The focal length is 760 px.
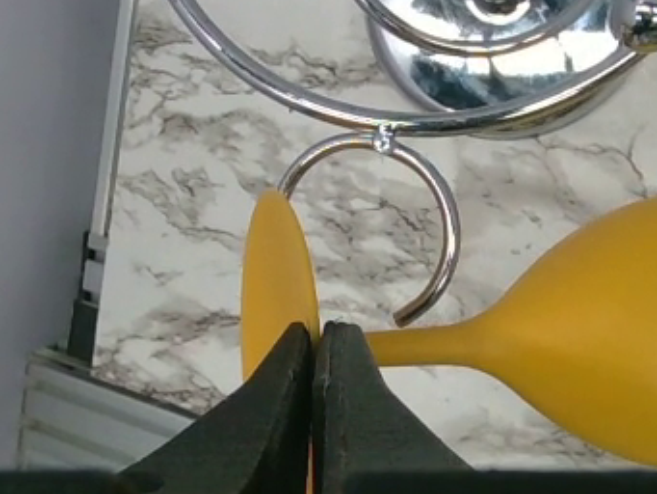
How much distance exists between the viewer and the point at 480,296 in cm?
40.8

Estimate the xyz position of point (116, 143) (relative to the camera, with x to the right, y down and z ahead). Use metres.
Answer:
(-0.140, -0.068, 0.506)

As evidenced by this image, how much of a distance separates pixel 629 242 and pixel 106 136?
1.321 feet

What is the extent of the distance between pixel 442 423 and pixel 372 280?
0.090m

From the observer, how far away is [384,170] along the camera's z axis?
16.51 inches

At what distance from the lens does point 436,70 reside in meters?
0.381

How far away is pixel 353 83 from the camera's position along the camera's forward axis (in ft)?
1.378

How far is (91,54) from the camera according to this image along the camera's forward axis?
1.626 feet

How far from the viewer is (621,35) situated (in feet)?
0.438

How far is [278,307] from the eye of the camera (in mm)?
156

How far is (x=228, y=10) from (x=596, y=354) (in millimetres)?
338

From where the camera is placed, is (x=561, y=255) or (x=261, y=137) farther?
(x=261, y=137)

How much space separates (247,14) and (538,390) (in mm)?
323

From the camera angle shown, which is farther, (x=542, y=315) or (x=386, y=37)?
(x=386, y=37)

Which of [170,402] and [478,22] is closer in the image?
[478,22]

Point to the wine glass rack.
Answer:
(505, 22)

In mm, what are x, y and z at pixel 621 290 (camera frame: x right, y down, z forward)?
(69, 10, 174)

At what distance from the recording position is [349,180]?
42.8cm
